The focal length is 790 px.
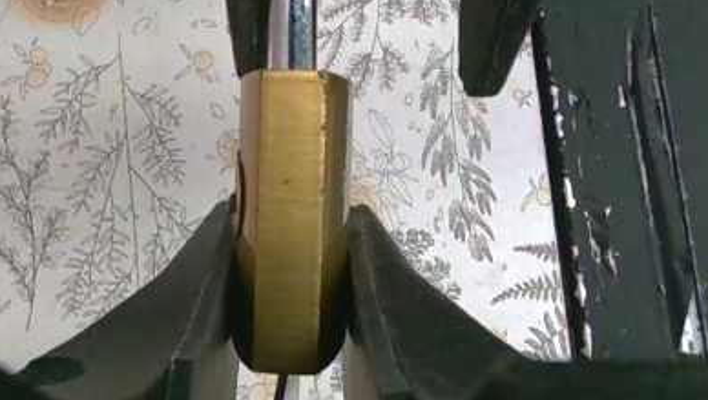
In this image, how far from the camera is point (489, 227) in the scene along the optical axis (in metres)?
0.385

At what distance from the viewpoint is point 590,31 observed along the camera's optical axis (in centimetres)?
41.0

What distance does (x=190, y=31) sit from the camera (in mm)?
366

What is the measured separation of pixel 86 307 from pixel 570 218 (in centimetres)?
23.1

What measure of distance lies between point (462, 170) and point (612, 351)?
4.34 inches

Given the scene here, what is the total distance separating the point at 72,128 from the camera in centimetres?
34.8

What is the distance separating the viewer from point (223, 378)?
12.0 cm

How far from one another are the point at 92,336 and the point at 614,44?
0.378m

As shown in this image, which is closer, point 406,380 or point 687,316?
point 406,380

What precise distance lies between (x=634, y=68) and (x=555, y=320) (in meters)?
0.138

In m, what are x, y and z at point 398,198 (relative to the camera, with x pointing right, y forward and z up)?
(0.021, 0.377, 0.002)

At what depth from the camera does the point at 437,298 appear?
0.326 ft

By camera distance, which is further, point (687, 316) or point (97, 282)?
point (687, 316)

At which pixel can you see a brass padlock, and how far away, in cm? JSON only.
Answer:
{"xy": [291, 200], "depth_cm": 10.5}

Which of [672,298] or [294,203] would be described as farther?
[672,298]

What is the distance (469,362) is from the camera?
79 mm

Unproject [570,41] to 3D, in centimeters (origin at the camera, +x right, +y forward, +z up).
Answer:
(11.1, 40.6, 8.2)

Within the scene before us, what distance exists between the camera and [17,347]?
0.332 meters
